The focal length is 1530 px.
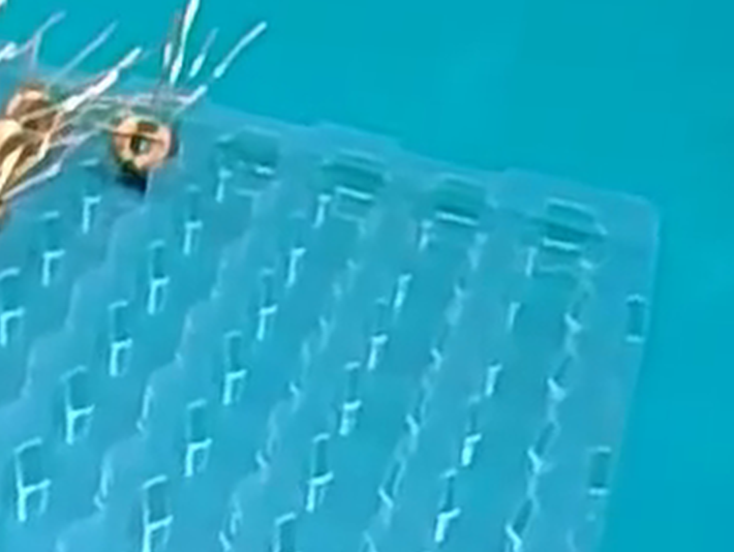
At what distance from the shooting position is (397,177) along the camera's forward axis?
53.6 centimetres

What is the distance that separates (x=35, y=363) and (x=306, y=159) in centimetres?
13.5

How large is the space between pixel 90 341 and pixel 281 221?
0.082 meters

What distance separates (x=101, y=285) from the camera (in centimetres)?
45.8

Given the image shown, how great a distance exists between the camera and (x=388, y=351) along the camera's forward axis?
48.5cm

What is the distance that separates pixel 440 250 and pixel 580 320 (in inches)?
2.41

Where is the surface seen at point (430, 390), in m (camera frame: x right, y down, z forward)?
(0.019, 0.034, 0.457)

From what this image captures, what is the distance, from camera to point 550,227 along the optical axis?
52.4 centimetres

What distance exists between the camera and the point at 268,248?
0.492 m

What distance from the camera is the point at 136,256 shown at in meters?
0.476

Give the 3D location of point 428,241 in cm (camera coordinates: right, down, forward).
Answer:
(2.1, -1.2, 52.6)

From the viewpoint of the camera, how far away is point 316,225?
53.1cm

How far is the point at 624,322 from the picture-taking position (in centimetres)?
48.6

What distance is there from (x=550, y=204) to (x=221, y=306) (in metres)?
0.129

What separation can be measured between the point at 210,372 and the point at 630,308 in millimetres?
137

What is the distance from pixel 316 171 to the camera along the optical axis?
21.22 inches

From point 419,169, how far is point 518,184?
0.035m

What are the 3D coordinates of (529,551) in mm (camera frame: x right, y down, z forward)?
(44, 74, 412)
